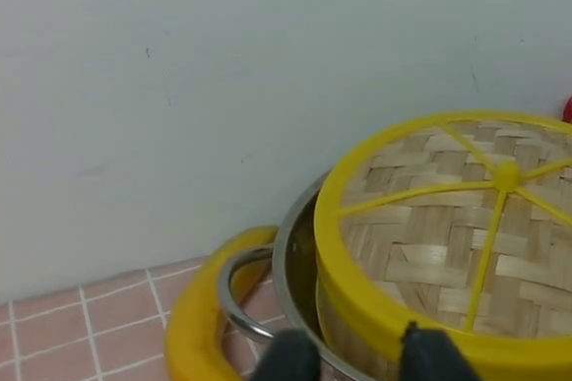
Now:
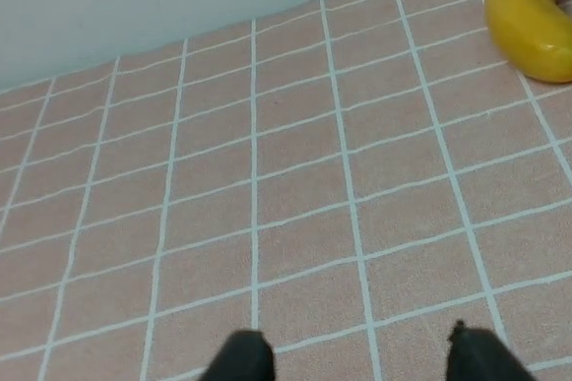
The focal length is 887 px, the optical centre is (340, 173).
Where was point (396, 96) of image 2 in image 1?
out of view
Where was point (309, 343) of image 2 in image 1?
out of view
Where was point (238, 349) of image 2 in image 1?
on the gripper
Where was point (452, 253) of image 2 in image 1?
out of view
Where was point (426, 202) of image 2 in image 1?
out of view
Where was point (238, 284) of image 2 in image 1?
out of view
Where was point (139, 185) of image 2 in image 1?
out of view
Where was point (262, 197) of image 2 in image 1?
out of view
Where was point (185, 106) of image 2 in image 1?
out of view
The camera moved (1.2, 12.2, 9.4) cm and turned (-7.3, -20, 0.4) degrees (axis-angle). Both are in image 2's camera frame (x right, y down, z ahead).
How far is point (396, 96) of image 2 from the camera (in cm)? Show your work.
Same point in image 1: out of view, so can't triangulate
Estimated depth ≈ 46.2 cm
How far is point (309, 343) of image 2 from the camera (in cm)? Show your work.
Same point in image 1: out of view, so can't triangulate
Estimated depth ≈ 34.5 cm
